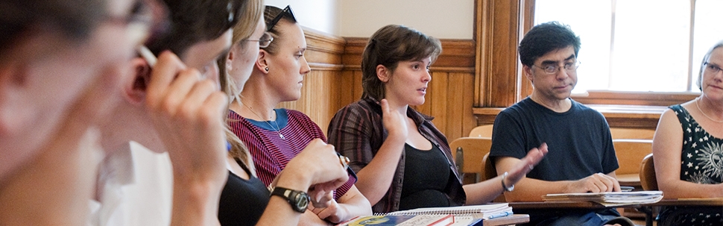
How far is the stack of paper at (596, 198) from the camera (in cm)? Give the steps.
Endpoints: (545, 200), (663, 196)
Physical span ~ 38.5 cm
Span in the image = sqrt((663 - 545)**2 + (200 - 196)**2) = 118 px
Focal length ~ 680 px
Depth = focal length * physical span / span in the image = 680 * 38.5 / 118 = 221.9 cm
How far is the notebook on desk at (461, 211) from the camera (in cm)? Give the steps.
Endpoints: (385, 214), (511, 207)
Physical span ~ 32.8 cm
Span in the image = sqrt((511 - 385)**2 + (214 - 207)**2) = 126 px
Depth = focal length * physical span / span in the image = 680 * 32.8 / 126 = 177.0 cm
